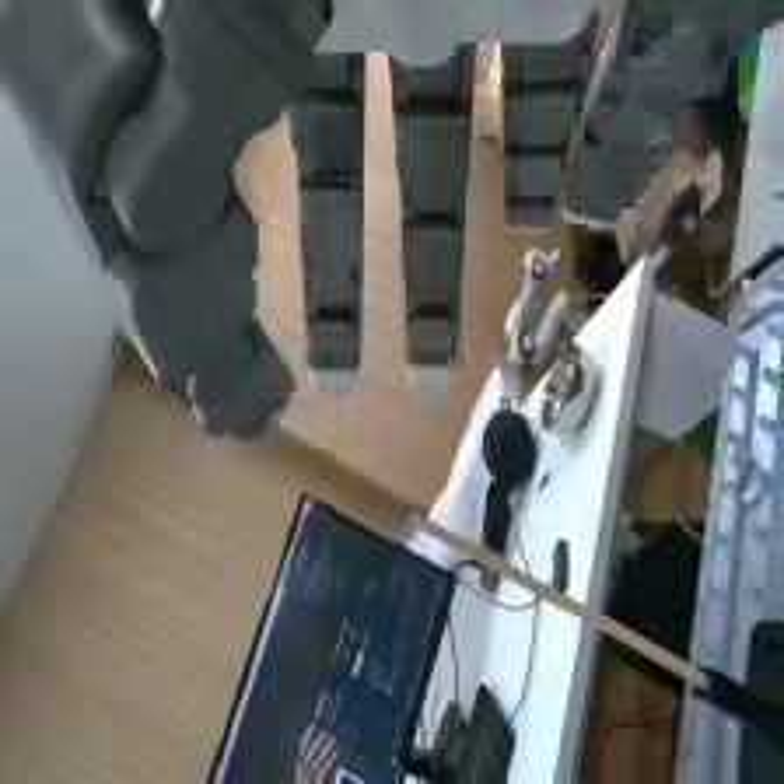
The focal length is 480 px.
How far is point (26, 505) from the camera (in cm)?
237.4
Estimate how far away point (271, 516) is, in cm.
264.8
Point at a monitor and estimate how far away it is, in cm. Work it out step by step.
Pixel: (337, 666)
Edge pixels: (256, 638), (422, 694)
Span in the image = sqrt((422 - 256)**2 + (694 - 638)**2) = 175 px
Actual span ~ 32.3 cm
Distance = focal length * actual span / span in the image = 480 * 32.3 / 175 = 88.6 cm
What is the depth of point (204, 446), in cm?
270.2
